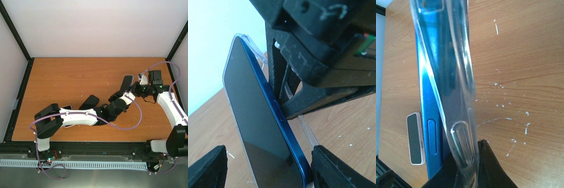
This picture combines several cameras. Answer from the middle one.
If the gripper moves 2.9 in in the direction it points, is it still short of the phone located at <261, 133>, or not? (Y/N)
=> N
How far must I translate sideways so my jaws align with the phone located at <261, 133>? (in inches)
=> 0.3 to the left
